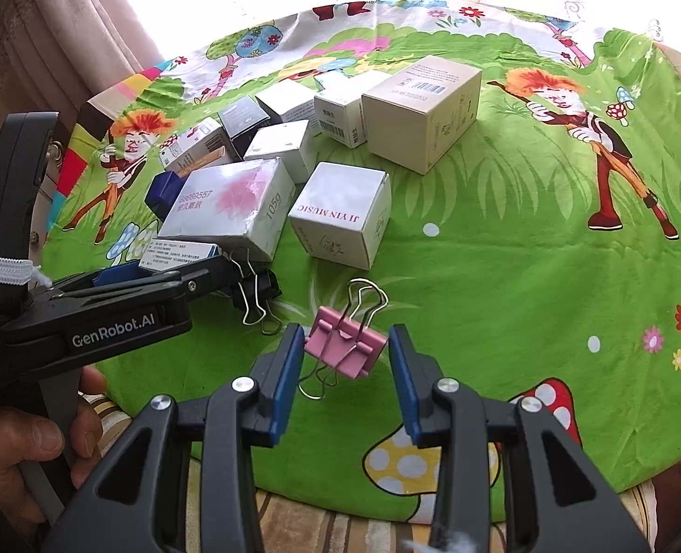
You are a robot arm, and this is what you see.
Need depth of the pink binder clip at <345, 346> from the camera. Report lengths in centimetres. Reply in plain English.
The distance between the lens and the pink binder clip at <345, 346> is 11.4cm.

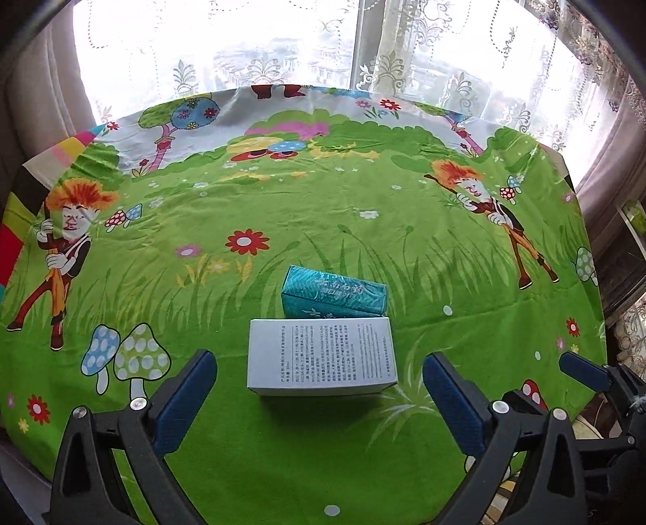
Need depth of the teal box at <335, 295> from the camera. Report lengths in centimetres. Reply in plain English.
The distance between the lens and the teal box at <335, 295> is 15.7cm.

